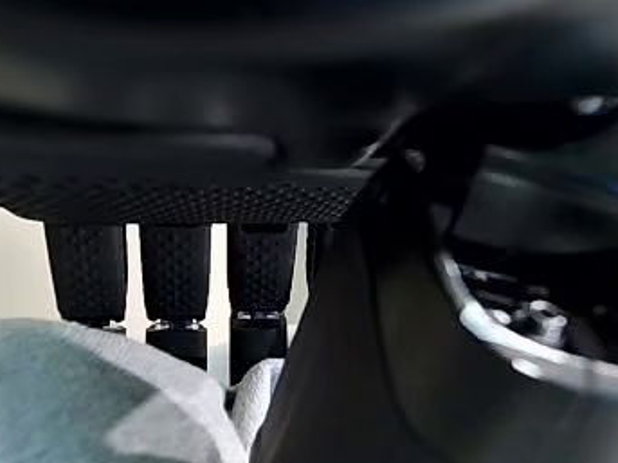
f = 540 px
**Who's farther from the camera here, the surface at (x=202, y=233) or the surface at (x=530, y=6)?
A) the surface at (x=202, y=233) B) the surface at (x=530, y=6)**
A

**How big is the depth gap between the surface at (x=227, y=217) and the surface at (x=391, y=139)? Give it in centimeters.**
2.3cm

**Would the surface at (x=343, y=200) be farther from the viewpoint than the surface at (x=56, y=123)?
A) No B) Yes**
B

**Length of the straight line joining the surface at (x=391, y=139) and the surface at (x=294, y=442)?
A) 1.9cm B) 2.7cm C) 1.3cm D) 3.8cm**
D

**Guess how far the surface at (x=294, y=442) is from the lens.
A) 14.5cm B) 3.1cm C) 6.7cm D) 1.4cm**
C

**What's the 3D distance the surface at (x=56, y=123) to the surface at (x=530, y=6)?
A) 7.7cm B) 4.7cm C) 12.9cm**
B

